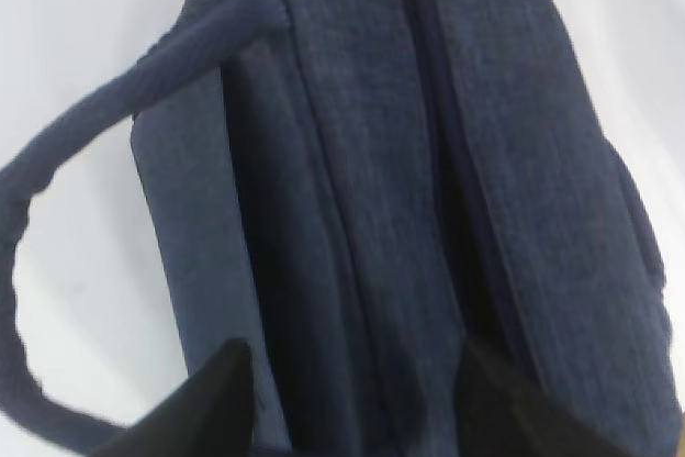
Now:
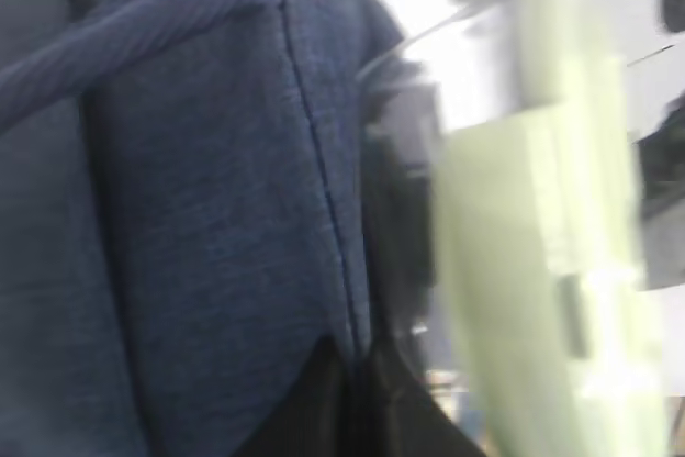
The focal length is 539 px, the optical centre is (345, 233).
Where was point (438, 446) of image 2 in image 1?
on the gripper
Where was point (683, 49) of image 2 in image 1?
out of view
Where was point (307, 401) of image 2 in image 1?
on the gripper
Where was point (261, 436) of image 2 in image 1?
on the gripper
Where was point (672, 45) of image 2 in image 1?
out of view
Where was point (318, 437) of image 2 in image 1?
on the gripper
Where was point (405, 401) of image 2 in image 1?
on the gripper
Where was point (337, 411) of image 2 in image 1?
on the gripper
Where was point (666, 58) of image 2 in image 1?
out of view
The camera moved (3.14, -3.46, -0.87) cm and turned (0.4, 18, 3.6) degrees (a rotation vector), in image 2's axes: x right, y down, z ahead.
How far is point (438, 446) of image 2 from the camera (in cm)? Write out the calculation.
In image 1: it moves with the camera, so can't triangulate
Estimated depth ≈ 7.5 cm
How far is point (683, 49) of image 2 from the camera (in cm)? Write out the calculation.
In image 1: out of view, so can't triangulate
Estimated depth ≈ 81.9 cm
